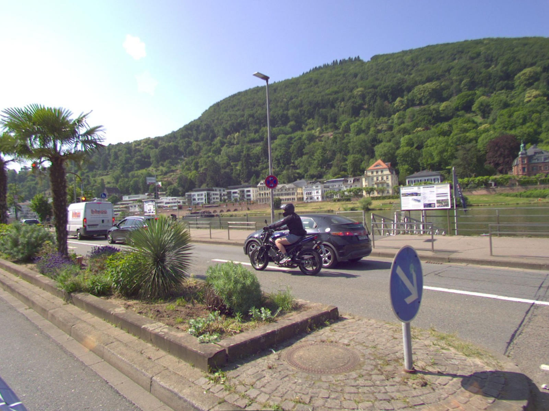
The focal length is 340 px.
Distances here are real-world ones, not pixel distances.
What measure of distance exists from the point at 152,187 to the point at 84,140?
66.2 feet

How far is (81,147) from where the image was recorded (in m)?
8.21

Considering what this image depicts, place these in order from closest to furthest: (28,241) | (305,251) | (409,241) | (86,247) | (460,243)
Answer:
(305,251)
(28,241)
(460,243)
(409,241)
(86,247)

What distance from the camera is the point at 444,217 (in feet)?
47.1

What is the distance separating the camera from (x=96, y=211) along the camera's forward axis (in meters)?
21.9

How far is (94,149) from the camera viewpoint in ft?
27.2

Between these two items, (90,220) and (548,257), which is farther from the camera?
(90,220)

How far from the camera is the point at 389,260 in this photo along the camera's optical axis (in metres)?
10.6

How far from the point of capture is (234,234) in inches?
841

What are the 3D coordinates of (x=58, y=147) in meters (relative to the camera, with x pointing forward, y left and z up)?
(8.51, 5.53, 1.46)

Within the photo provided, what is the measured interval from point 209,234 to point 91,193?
25.0m

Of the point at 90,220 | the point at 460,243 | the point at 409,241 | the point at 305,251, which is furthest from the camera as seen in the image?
the point at 90,220

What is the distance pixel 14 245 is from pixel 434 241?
13.9 m

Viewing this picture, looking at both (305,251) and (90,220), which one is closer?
(305,251)

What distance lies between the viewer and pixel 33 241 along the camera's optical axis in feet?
30.7

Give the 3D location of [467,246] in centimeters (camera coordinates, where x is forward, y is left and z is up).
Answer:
(1158, -634, -130)

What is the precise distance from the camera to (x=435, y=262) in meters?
9.83

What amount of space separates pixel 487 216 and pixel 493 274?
6.45 metres

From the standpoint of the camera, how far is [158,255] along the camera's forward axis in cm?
1335

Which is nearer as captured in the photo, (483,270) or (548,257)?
(483,270)

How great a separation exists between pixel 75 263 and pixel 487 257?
1118cm

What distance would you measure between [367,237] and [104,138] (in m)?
7.38

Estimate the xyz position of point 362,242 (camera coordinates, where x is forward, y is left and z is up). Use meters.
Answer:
(9.28, -2.33, -0.96)
